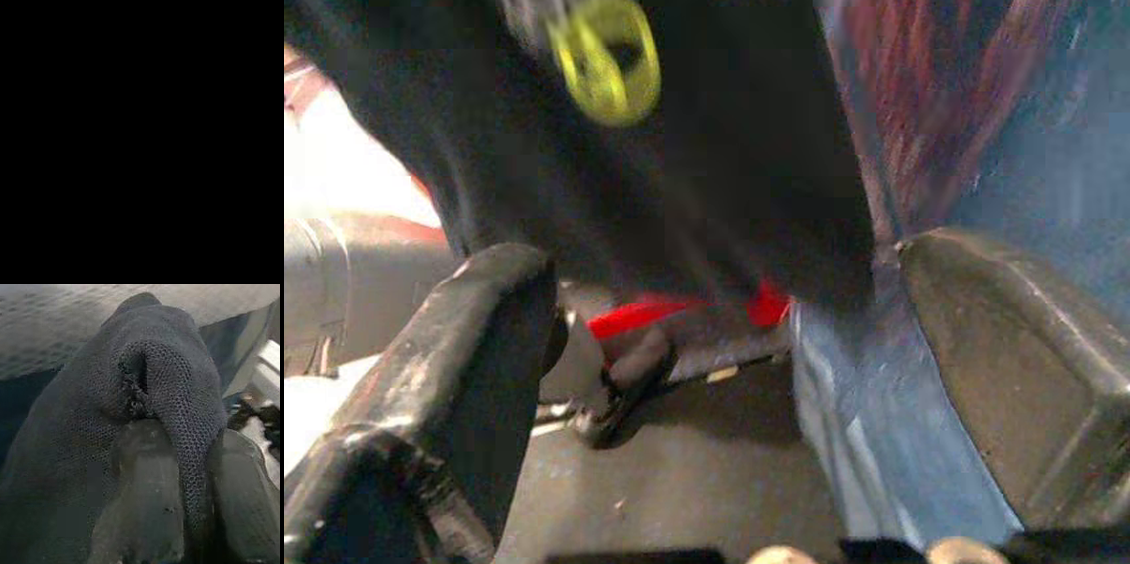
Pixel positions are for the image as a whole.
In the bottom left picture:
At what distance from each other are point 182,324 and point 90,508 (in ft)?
0.179

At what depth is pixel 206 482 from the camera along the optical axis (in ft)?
0.238

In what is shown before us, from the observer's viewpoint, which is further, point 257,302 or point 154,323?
point 257,302

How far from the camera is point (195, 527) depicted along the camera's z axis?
0.235 feet

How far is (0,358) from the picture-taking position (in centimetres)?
19.5

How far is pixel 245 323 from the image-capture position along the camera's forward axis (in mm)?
305

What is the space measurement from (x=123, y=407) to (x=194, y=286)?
0.170 meters

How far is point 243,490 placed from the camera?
2.55 inches

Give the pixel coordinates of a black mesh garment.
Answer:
(70,430)

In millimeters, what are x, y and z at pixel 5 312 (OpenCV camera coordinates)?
(-62, -51, 173)

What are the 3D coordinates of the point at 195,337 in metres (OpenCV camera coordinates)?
(0.014, -0.022, 0.097)

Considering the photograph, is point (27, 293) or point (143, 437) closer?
point (143, 437)

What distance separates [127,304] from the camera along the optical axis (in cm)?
12.6

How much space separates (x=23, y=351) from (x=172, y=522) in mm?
163

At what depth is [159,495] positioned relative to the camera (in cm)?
6.5

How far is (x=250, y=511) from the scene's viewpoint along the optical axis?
0.203 feet

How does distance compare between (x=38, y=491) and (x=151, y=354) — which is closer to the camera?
(x=151, y=354)
